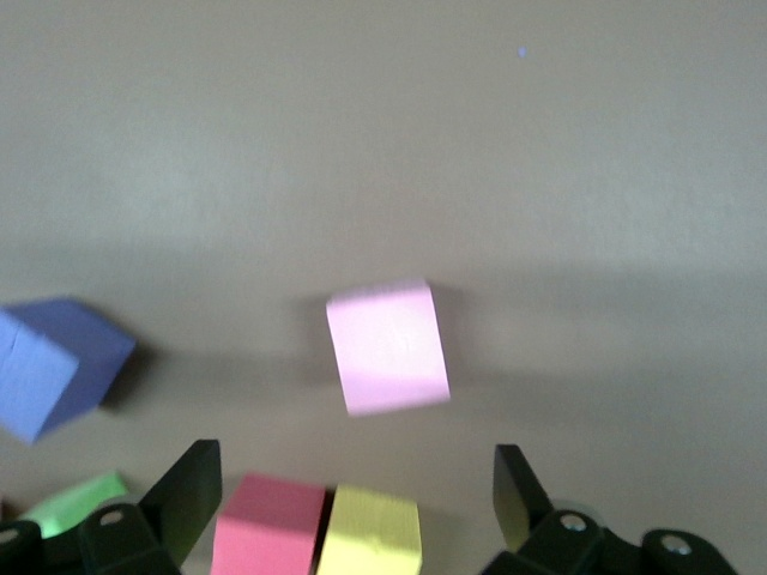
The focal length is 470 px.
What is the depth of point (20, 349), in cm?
26.4
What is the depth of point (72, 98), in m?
0.30
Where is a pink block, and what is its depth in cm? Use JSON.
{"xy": [267, 524], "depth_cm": 28.2}
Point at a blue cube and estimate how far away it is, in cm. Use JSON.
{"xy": [62, 353], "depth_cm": 26.4}
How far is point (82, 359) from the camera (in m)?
0.27
